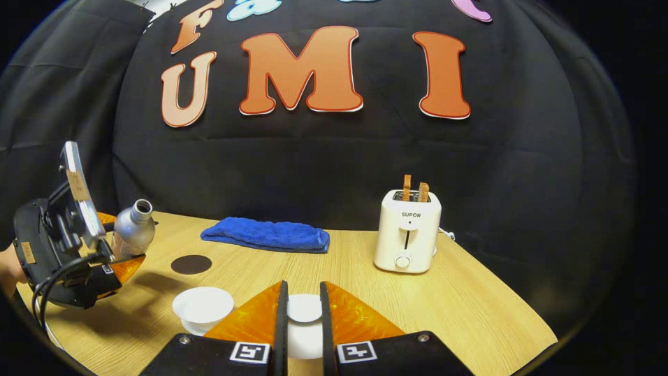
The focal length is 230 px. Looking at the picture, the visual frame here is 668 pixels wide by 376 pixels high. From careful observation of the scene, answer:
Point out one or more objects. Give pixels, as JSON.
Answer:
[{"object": "white teacup lid", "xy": [305, 308]}]

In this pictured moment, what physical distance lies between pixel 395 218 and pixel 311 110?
402 mm

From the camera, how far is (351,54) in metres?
0.514

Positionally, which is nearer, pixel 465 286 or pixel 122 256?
pixel 122 256

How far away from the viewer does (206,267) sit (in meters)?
0.404

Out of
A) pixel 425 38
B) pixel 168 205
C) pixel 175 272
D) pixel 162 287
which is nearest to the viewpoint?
pixel 162 287

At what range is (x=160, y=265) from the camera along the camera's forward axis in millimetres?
364

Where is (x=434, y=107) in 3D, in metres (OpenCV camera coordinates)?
(0.266, -0.229, 0.505)

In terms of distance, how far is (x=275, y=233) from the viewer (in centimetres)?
60.7

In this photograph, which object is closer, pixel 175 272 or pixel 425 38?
pixel 175 272

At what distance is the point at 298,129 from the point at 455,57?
0.523 meters

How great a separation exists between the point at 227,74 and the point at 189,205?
57.2 centimetres

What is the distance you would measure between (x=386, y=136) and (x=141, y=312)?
0.691 metres

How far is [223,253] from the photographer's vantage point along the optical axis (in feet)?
1.602

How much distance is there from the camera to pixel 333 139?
60.5 centimetres

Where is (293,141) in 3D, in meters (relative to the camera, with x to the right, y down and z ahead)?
(-0.116, -0.153, 0.628)

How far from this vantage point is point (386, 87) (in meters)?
0.522

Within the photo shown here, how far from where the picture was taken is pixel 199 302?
220 millimetres
